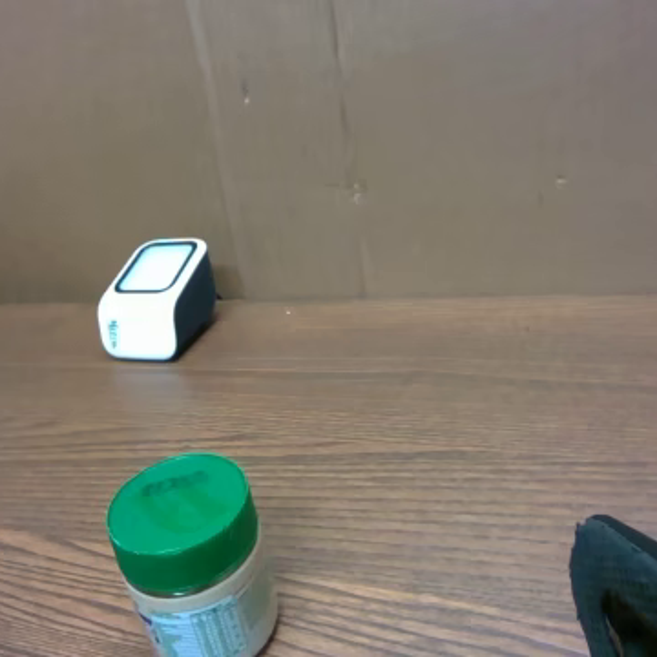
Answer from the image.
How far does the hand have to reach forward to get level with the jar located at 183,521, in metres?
0.125 m
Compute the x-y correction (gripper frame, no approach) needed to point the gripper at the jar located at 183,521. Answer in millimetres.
47 mm left, then 111 mm down
